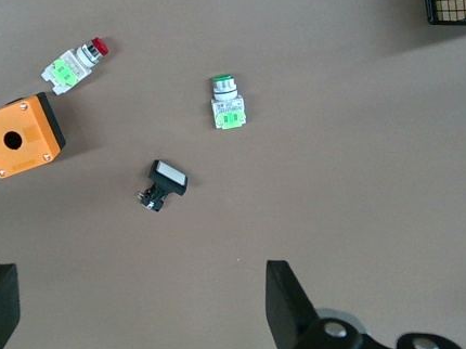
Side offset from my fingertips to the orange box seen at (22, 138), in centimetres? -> 16.3 centimetres to the left
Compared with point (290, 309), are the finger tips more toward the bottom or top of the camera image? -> top
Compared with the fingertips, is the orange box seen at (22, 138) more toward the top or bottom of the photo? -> top
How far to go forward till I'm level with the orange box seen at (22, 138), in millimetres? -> 322 millimetres
